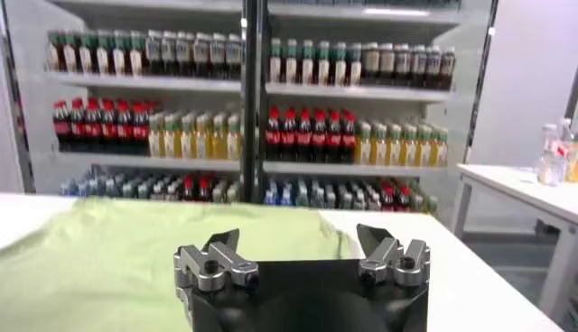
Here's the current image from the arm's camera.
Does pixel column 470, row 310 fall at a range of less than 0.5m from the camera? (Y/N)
Y.
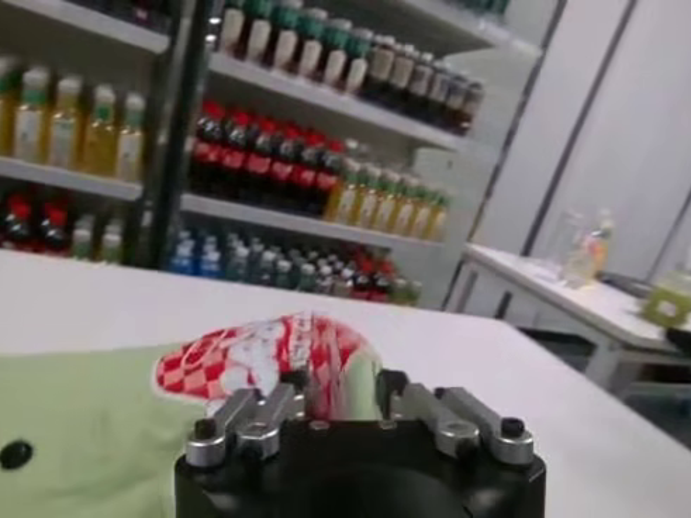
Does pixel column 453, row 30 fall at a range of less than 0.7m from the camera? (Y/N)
N.
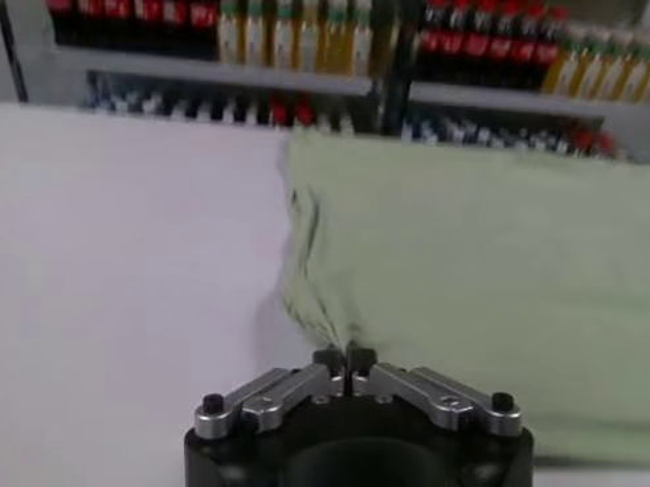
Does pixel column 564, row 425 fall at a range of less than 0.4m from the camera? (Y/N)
Y.
